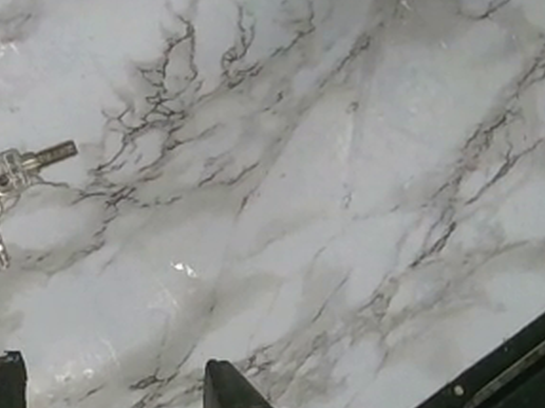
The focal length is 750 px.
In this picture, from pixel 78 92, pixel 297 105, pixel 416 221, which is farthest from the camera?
pixel 416 221

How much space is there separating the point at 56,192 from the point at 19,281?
0.045m

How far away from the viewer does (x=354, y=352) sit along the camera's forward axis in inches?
15.08

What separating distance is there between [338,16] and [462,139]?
8.6 centimetres

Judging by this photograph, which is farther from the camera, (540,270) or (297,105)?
(540,270)

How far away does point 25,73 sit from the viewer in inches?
12.58

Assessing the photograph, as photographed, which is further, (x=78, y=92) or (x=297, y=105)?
(x=297, y=105)

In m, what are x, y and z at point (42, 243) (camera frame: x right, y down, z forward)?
(-0.105, 0.018, 0.330)

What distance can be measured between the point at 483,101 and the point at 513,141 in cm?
2.6

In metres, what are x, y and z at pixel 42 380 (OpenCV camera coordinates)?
(-0.109, 0.084, 0.338)

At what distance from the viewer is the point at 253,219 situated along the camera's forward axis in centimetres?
35.8

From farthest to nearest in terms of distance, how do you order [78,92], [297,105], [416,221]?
[416,221] > [297,105] > [78,92]

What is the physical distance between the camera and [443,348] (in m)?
0.397

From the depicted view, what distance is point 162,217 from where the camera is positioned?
345mm

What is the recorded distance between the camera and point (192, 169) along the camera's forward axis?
34.7 cm

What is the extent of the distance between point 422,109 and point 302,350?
12.9 centimetres

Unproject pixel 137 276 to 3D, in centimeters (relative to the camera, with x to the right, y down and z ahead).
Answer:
(-6.4, 3.4, 34.5)

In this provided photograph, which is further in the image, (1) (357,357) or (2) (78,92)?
(1) (357,357)

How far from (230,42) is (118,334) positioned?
14.4 cm

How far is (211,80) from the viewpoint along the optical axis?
1.128 ft

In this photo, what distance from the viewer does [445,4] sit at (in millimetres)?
371

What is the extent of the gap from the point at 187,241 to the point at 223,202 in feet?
0.083

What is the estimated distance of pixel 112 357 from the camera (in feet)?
1.139
